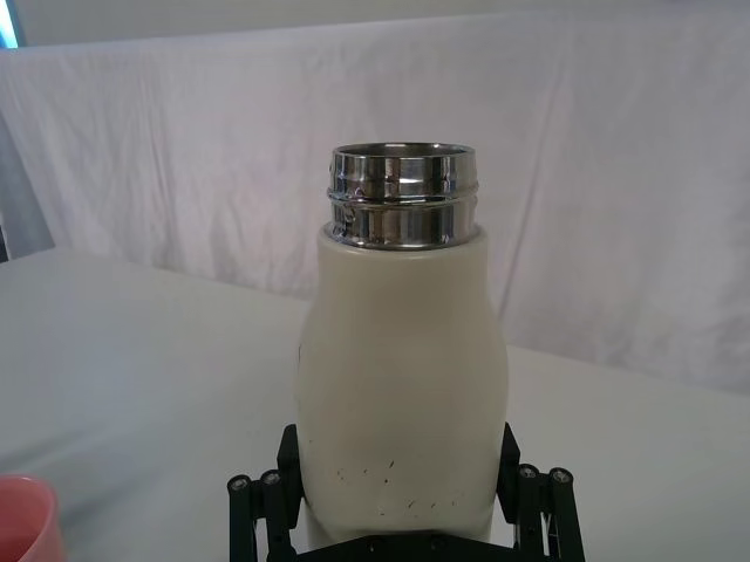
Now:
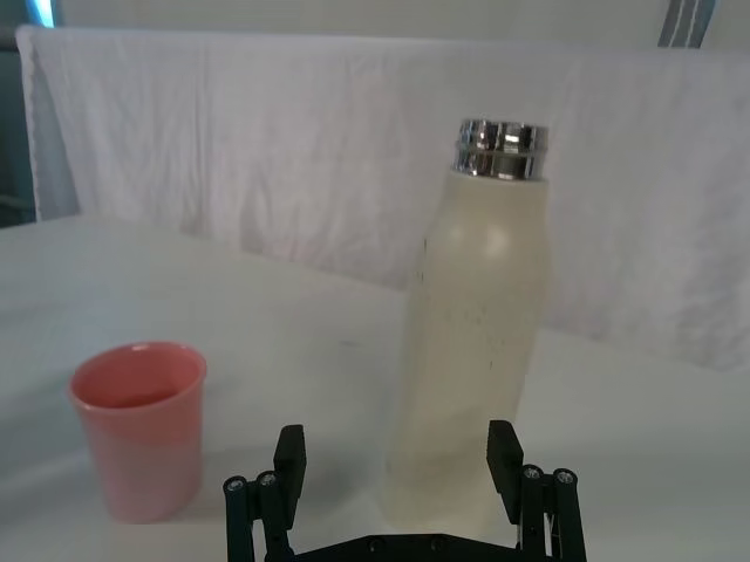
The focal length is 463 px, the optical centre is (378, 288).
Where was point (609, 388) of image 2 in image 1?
[633, 436]
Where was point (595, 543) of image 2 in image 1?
out of view
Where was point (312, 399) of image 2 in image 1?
hidden
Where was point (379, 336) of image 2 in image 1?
hidden
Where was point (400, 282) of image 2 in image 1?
hidden
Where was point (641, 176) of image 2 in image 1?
[657, 163]
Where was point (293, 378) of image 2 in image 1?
[238, 455]
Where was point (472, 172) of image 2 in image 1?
[356, 242]
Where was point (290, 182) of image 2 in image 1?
[256, 198]
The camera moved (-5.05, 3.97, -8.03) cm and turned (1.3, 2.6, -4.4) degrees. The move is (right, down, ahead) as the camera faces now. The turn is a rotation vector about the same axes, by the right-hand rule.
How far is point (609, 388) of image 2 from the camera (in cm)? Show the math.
Same point in image 1: (633, 436)
Lens distortion: small
With the camera's turn undone = (633, 436) rotated by (-1.3, -2.6, 4.4) degrees = (596, 462)
Disparity in y = 462 - 388 = 74 px
Pixels from centre = 462 - 288 = 174 px
Depth = (focal length * move down - pixels from centre * move ahead) / disparity = (463 * 3.97 - 174 * (-8.03)) / 74 = (1838.11 - (-1397.22)) / 74 = 3235.33 / 74 = 43.7 cm
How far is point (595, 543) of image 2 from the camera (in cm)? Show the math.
Same point in image 1: out of view, so can't triangulate
Depth ~ 26.8 cm
